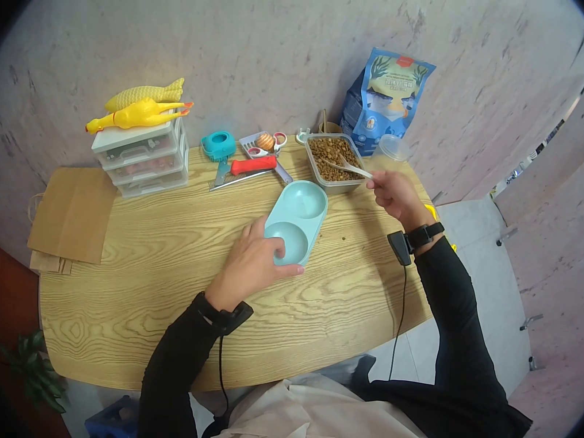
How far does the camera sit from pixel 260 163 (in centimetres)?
51.9

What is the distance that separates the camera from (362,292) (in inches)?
17.36

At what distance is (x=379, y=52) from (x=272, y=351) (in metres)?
0.65

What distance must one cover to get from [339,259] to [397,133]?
40.9 centimetres

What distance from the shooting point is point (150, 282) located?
385 millimetres

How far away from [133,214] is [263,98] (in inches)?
17.14

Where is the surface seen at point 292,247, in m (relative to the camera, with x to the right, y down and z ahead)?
(0.001, 0.057, 0.453)

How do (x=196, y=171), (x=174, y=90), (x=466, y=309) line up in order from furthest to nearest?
1. (x=196, y=171)
2. (x=174, y=90)
3. (x=466, y=309)

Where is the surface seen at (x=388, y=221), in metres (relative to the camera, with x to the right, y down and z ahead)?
(0.242, 0.008, 0.530)

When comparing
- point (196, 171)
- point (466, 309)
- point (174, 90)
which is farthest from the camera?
point (196, 171)

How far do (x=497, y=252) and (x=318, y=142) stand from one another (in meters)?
2.15

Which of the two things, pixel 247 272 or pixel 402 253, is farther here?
pixel 402 253

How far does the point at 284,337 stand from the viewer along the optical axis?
38.5cm

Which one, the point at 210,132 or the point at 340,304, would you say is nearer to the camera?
the point at 340,304

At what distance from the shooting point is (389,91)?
0.45 m

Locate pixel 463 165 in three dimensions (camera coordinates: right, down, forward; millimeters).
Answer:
(1080, -337, 1088)

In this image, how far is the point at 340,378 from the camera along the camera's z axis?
44.5cm

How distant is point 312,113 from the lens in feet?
1.92

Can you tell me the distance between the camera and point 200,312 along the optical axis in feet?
0.98

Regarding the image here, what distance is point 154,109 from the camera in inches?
13.51

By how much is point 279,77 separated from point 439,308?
60.9 cm

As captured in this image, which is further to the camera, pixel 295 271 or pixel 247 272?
pixel 295 271

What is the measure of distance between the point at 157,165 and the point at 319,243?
405 mm
